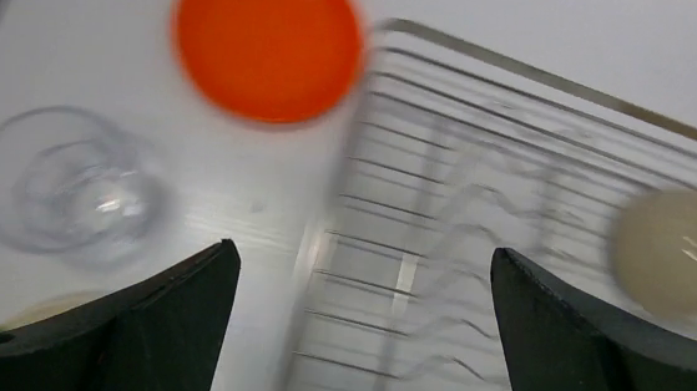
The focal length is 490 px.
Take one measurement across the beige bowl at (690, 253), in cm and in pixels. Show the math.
Actual size ≈ 10.2 cm
Edges: (690, 191), (690, 314)
Size in the image = 314 − 191 = 123 px
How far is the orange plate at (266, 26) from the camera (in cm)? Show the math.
Actual size ≈ 14.8 cm
Edges: (175, 35), (362, 35)
Size in the image = 362 − 175 = 187 px
Depth = focal length × actual size / size in the image = 490 × 14.8 / 187 = 38.8 cm
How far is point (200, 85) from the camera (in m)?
0.37
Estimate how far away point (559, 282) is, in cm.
11.2
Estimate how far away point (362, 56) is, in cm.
41.0
